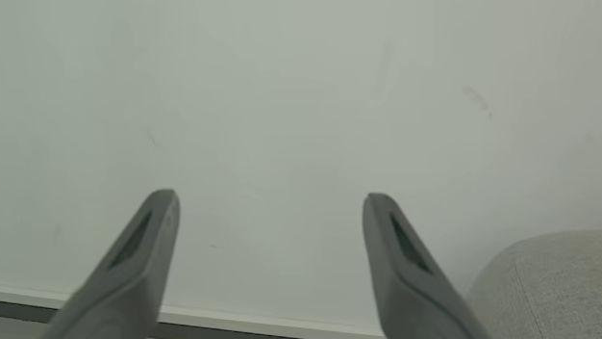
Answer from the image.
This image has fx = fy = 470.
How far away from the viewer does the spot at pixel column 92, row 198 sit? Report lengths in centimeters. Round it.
Approximately 72 cm
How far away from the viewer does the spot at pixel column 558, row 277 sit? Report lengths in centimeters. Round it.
Approximately 40 cm
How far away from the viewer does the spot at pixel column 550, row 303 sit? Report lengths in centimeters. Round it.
Approximately 38 cm
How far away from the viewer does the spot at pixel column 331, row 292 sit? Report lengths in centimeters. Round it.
Approximately 71 cm
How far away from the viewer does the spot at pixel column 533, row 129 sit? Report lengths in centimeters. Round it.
Approximately 57 cm
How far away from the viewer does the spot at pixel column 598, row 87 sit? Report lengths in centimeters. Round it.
Approximately 54 cm
